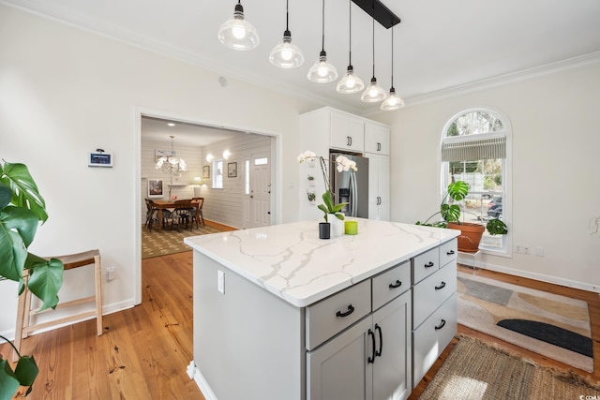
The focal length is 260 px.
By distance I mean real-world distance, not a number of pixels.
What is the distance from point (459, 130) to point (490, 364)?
3.44 metres

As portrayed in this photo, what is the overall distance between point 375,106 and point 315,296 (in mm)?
4747

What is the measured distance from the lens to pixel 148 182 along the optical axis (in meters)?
7.91

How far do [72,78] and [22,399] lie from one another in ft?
8.05

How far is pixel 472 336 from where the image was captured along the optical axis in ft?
7.11

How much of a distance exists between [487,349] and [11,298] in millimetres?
3844

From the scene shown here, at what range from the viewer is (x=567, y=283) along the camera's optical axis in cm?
324

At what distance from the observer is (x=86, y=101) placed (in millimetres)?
2412

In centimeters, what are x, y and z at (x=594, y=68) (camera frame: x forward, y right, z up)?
(302, 342, 152)

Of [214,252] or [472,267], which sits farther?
[472,267]

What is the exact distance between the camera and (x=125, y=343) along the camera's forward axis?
209 centimetres

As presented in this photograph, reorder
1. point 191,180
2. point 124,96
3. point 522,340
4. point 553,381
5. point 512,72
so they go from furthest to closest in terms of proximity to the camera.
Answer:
point 191,180, point 512,72, point 124,96, point 522,340, point 553,381

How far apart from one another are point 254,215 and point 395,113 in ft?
12.9

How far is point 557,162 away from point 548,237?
3.15ft

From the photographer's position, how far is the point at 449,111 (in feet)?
13.5

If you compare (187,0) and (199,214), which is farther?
(199,214)

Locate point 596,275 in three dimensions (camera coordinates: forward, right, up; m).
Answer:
(3.07, 3.50, -0.90)

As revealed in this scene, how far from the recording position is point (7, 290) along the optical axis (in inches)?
84.8

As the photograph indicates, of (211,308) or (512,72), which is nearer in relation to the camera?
(211,308)

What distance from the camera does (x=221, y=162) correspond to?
794 cm

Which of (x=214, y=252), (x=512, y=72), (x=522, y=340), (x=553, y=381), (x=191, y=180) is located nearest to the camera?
(x=214, y=252)

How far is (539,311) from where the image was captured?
260 centimetres

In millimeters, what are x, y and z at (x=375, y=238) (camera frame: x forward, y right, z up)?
(1792, 520, -265)
